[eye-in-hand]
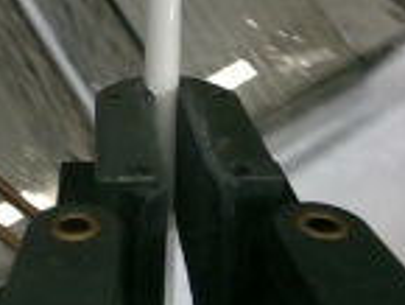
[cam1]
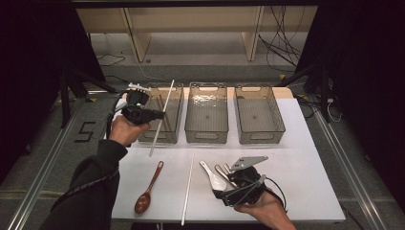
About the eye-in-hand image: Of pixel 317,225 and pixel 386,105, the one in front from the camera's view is pixel 317,225.
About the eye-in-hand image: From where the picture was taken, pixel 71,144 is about 285 mm away.
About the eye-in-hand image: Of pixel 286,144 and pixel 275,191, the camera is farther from pixel 286,144.
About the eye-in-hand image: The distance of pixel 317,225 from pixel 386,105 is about 292 mm.
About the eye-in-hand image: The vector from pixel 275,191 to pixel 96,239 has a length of 24 mm.
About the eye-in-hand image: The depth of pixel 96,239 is 69 mm.
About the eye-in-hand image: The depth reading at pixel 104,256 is 66 mm.
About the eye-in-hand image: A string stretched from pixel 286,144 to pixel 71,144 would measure 112 mm.
